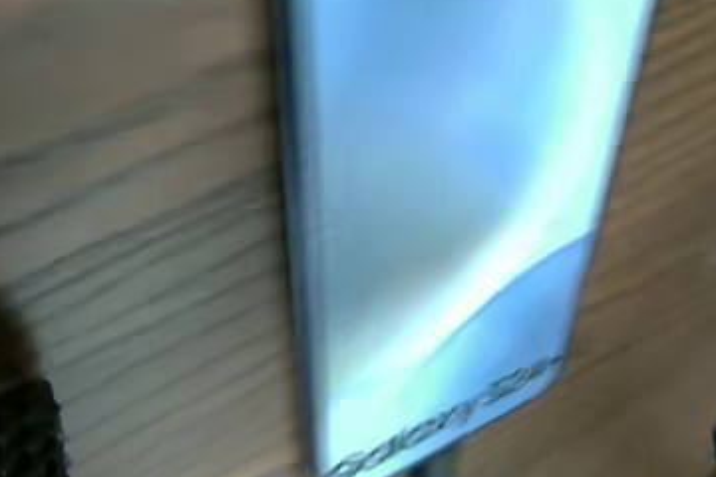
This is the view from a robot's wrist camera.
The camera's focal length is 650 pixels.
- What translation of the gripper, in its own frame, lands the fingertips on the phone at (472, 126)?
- 1.8 cm right, 3.2 cm up, 3.5 cm forward
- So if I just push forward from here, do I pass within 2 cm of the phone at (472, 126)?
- no
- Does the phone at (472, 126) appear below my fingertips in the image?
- no
